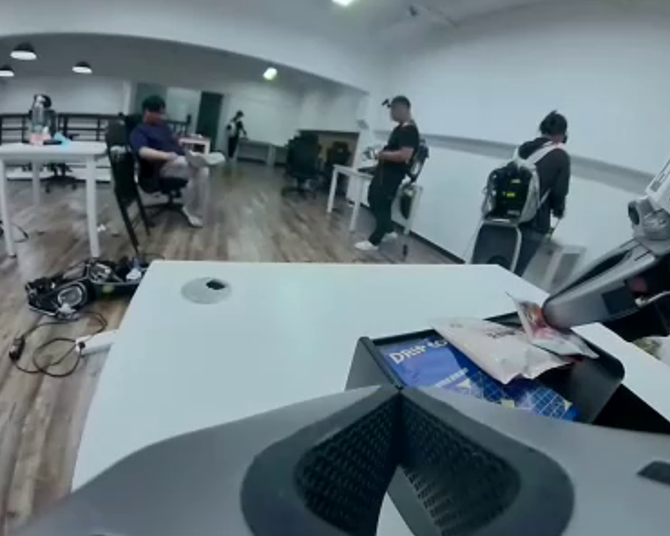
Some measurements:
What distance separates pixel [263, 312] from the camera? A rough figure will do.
I'd estimate 34 centimetres.
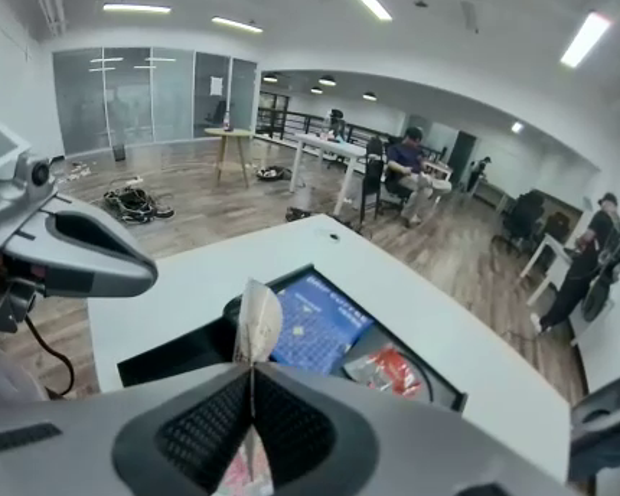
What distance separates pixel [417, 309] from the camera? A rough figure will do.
I'd estimate 40 centimetres.
